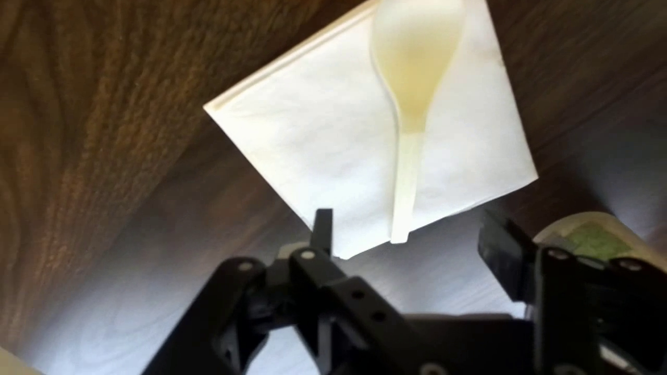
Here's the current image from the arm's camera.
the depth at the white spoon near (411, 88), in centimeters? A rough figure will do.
About 17 centimeters
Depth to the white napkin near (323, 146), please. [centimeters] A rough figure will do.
About 19 centimeters
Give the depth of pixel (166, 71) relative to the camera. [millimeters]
About 163 millimeters
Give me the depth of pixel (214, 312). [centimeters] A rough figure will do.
About 9 centimeters
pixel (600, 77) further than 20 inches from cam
No
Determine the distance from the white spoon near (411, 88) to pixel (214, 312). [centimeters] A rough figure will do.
About 13 centimeters
